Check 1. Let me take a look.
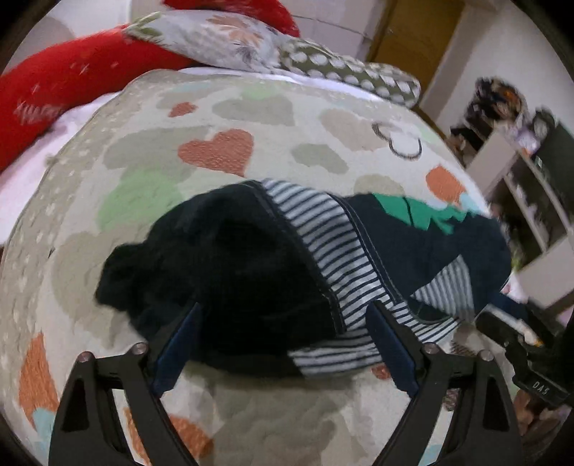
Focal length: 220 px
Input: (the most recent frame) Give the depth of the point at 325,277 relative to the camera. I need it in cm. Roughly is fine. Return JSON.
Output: {"result_cm": 13}
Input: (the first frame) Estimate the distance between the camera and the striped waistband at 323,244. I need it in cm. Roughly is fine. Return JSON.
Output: {"result_cm": 14}
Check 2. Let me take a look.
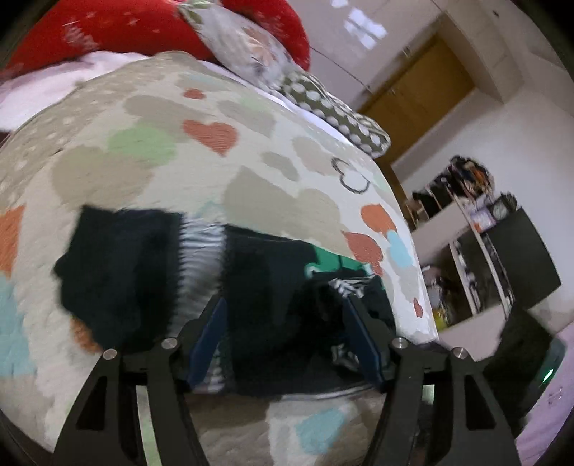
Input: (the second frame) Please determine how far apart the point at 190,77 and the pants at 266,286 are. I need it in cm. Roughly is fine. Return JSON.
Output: {"result_cm": 49}
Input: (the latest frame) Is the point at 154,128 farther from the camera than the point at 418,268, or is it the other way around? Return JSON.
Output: {"result": "point at 418,268"}
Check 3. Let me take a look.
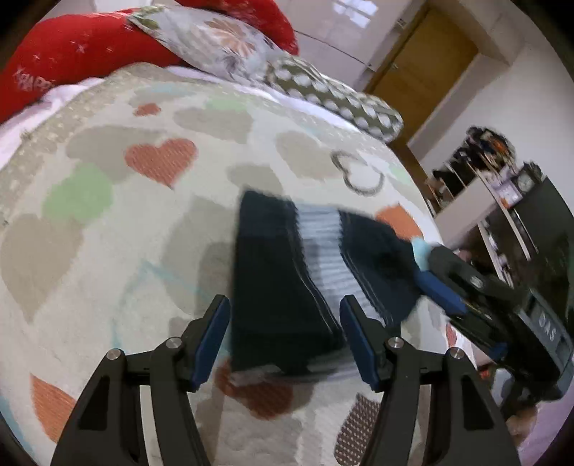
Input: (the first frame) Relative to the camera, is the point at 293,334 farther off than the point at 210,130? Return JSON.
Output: {"result": false}
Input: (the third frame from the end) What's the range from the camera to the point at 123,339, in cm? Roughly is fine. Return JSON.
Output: {"result_cm": 12}
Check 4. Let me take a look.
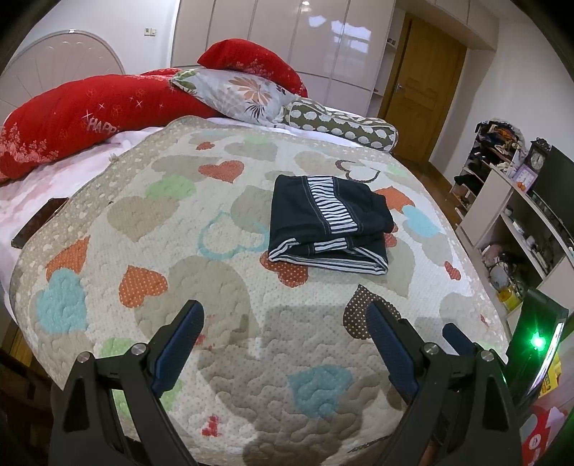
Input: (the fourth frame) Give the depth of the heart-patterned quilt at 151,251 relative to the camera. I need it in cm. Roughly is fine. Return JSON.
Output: {"result_cm": 24}
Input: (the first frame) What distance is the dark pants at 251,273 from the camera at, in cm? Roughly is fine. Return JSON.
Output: {"result_cm": 12}
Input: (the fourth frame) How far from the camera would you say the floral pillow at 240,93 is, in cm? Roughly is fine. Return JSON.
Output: {"result_cm": 62}
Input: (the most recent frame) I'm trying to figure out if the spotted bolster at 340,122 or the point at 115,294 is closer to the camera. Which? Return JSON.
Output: {"result": "point at 115,294"}
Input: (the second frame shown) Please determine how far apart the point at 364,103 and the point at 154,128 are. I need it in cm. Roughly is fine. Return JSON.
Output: {"result_cm": 285}
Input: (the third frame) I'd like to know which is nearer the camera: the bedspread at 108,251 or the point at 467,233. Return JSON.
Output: {"result": "bedspread at 108,251"}
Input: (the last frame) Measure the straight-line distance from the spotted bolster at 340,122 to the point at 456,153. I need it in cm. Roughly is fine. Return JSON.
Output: {"result_cm": 250}
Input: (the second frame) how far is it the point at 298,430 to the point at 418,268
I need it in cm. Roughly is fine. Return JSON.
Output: {"result_cm": 45}
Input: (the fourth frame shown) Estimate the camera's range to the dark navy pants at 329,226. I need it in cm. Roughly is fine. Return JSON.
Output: {"result_cm": 26}
